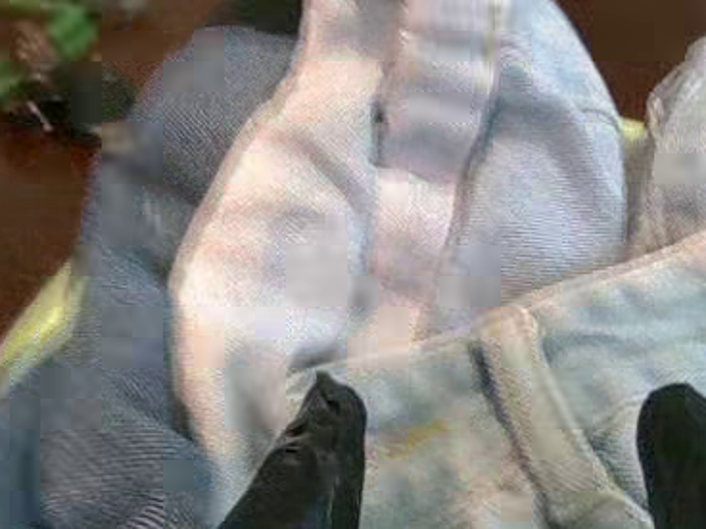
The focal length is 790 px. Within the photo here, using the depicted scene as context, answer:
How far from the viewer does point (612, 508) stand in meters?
0.11

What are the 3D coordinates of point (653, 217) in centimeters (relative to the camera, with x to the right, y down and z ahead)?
(7.2, -1.1, 18.3)

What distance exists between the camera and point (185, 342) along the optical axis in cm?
13.4

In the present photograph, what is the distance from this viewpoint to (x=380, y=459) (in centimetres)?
12.7

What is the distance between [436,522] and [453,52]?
0.10 metres

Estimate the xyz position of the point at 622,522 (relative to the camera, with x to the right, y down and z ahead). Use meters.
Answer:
(0.041, 0.039, 0.113)

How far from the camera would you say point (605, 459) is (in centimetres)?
12.4

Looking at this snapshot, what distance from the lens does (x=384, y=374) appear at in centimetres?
13.8

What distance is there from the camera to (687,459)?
0.276 ft

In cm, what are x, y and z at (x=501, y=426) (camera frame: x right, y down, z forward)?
(2.6, 2.8, 13.0)

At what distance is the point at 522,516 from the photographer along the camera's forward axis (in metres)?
0.12

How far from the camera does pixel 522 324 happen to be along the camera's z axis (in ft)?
0.46

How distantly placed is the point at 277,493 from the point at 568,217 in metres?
0.12

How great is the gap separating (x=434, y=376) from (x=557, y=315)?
2.6 centimetres

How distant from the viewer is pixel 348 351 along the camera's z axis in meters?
0.15
